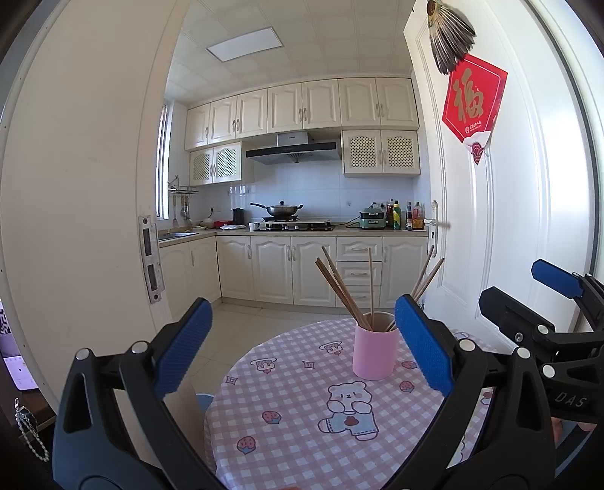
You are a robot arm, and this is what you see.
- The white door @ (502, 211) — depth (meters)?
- 0.467 metres
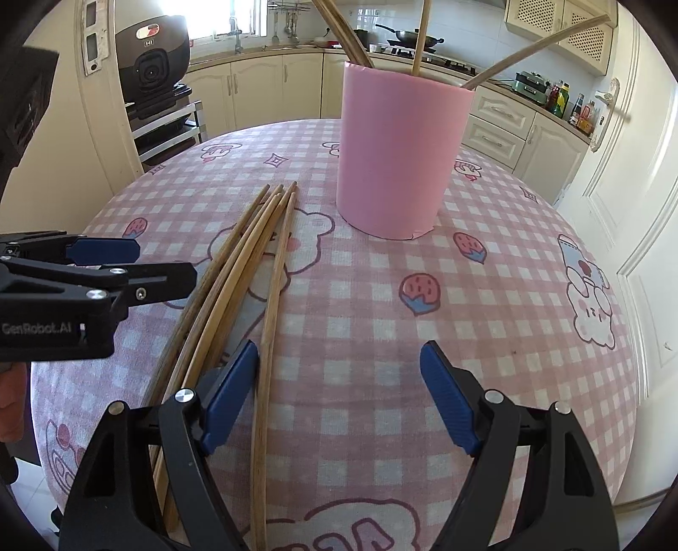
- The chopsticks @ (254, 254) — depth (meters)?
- 0.154 metres
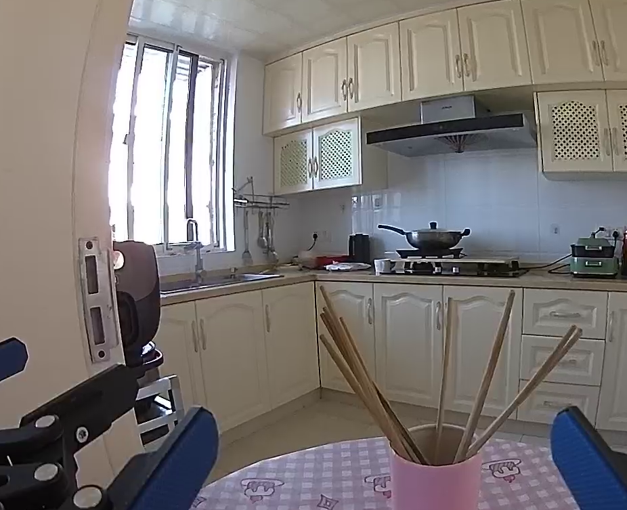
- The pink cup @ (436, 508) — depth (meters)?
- 0.284 metres
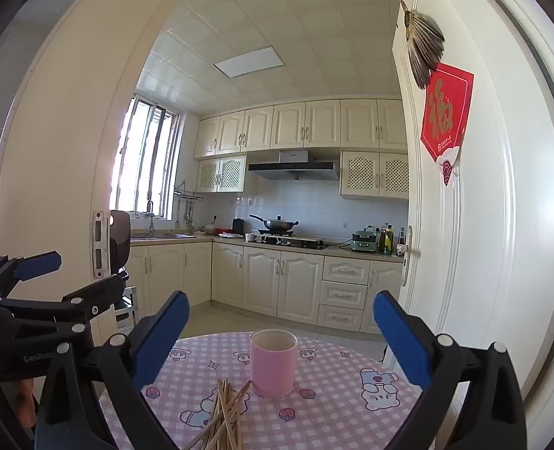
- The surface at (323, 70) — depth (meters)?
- 1.613 metres
